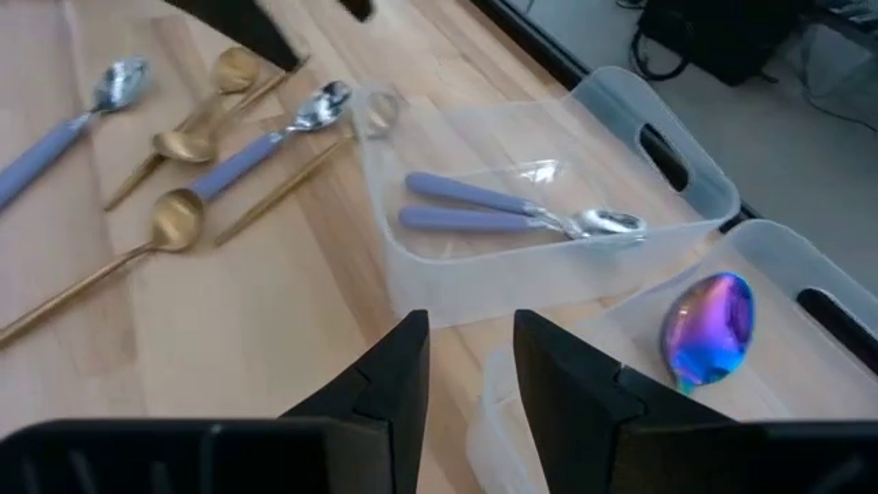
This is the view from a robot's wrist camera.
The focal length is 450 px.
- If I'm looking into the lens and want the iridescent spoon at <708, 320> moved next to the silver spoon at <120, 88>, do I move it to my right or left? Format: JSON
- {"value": "right"}
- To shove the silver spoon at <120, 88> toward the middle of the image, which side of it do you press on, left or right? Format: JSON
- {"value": "left"}
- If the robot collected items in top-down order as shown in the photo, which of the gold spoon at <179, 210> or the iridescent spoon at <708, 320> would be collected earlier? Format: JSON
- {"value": "the gold spoon"}
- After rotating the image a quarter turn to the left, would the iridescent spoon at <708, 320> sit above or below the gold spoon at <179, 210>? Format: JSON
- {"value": "above"}
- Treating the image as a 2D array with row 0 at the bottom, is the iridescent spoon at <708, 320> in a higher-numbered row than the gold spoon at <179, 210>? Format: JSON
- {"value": "no"}
